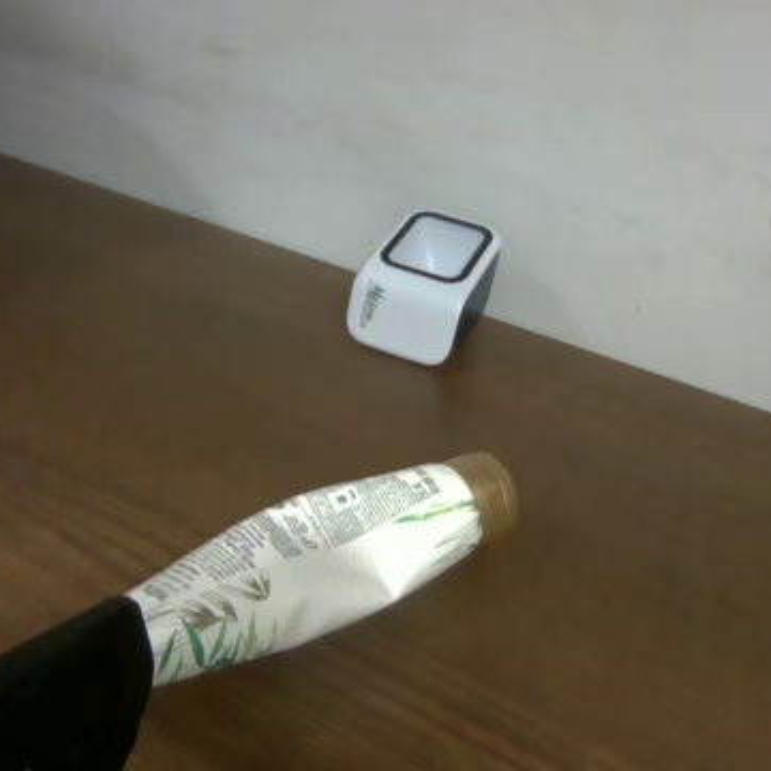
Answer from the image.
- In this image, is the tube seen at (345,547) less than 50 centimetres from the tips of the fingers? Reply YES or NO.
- YES
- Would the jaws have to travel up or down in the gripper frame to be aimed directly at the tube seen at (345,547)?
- down
